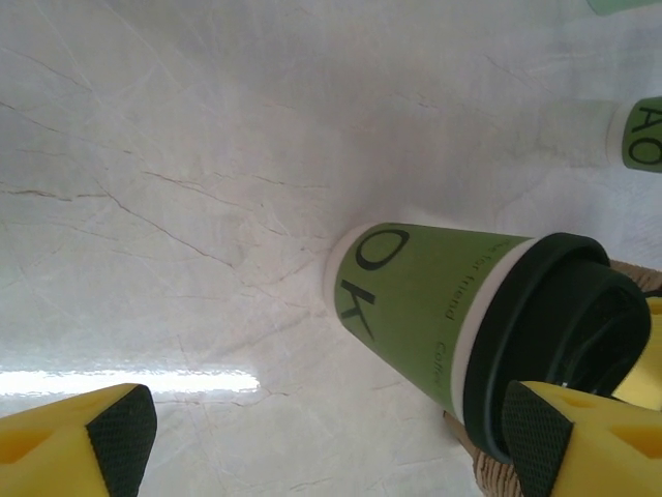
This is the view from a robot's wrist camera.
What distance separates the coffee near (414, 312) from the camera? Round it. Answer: 0.16 metres
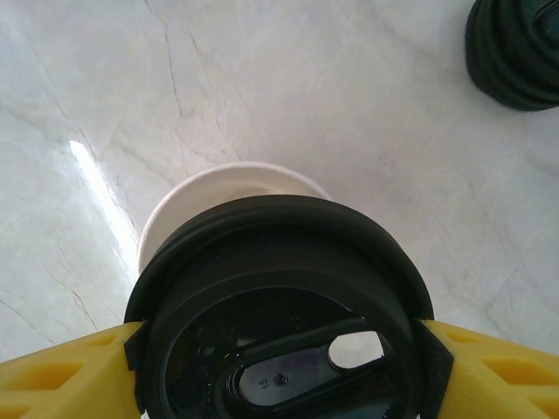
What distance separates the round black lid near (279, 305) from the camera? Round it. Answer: 0.08 metres
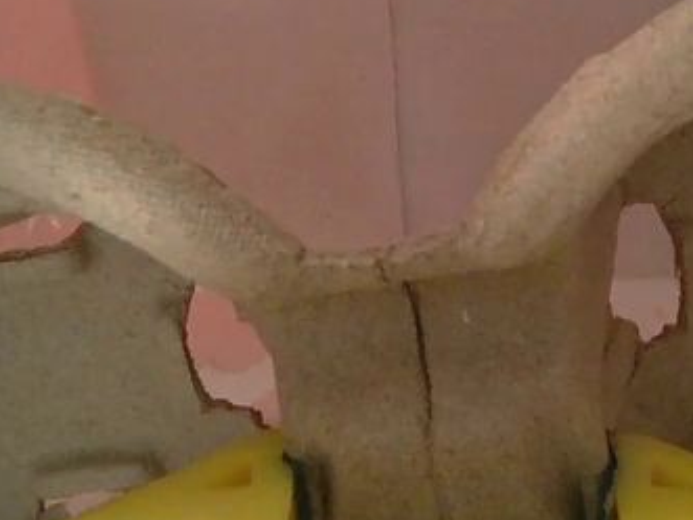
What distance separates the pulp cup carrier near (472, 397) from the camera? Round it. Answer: 0.08 metres
